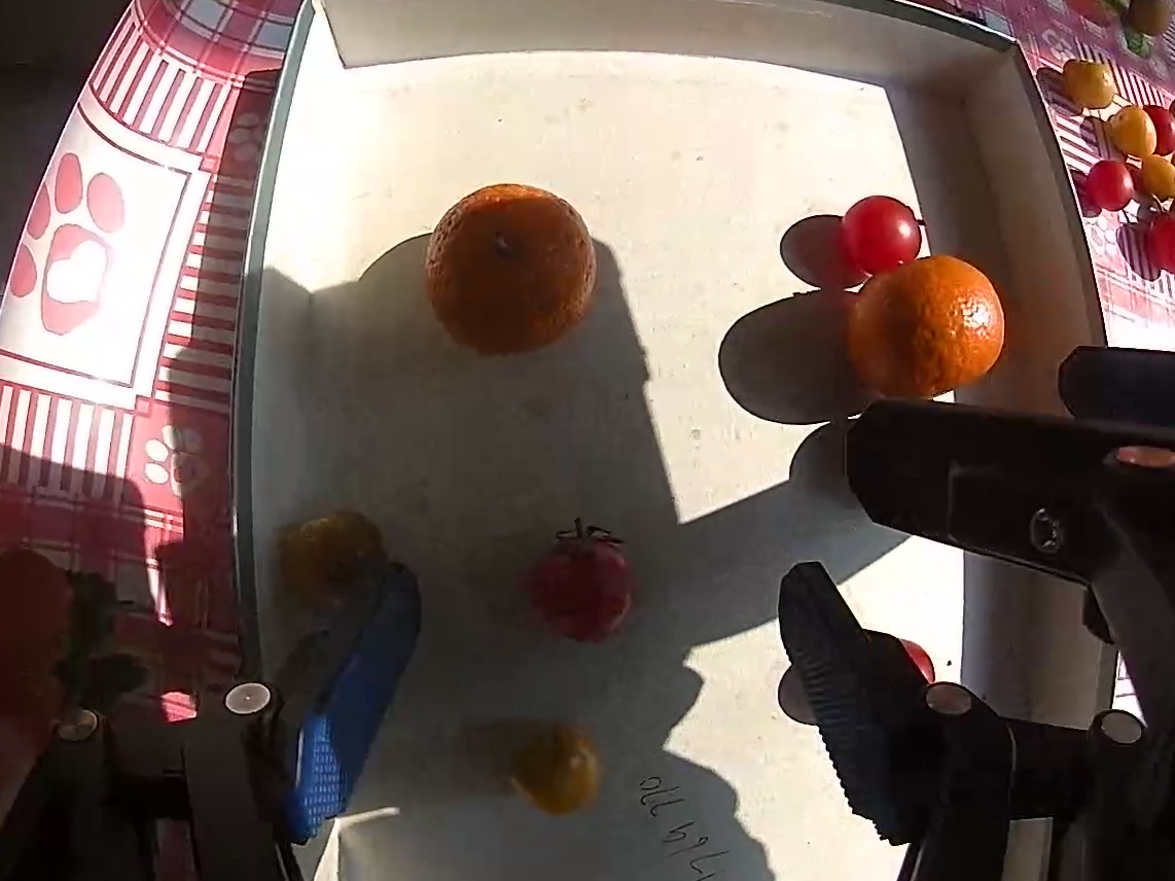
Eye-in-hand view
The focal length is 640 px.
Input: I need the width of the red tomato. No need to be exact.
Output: 2 cm
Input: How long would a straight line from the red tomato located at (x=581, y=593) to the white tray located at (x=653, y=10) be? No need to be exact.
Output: 15 cm
